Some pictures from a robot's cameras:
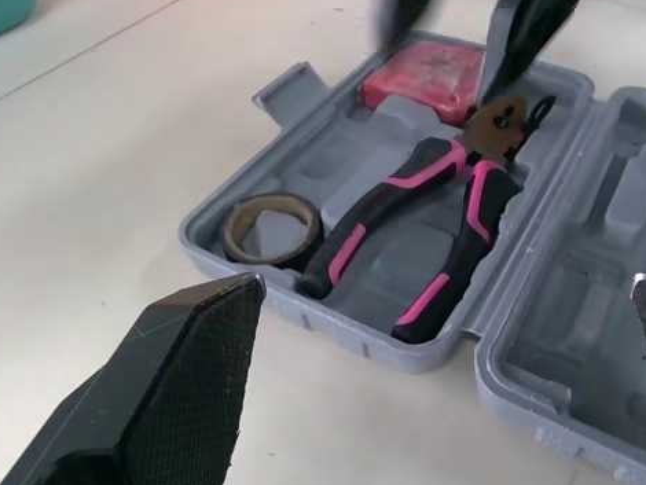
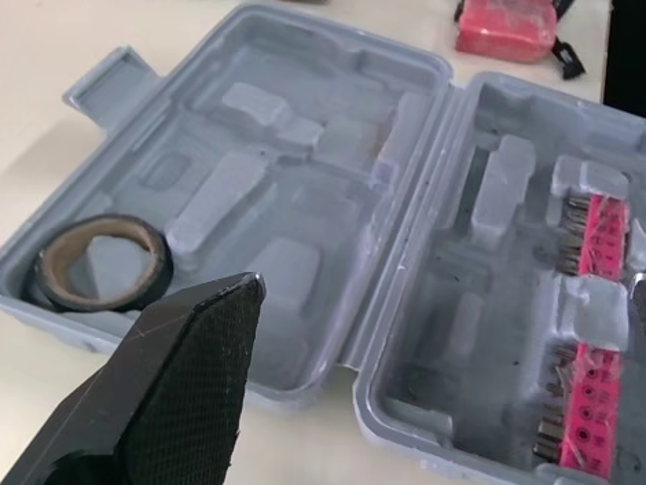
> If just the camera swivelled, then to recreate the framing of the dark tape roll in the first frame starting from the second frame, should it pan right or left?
left
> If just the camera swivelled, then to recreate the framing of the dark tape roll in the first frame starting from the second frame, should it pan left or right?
left
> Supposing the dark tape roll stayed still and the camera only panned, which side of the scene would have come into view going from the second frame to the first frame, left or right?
left
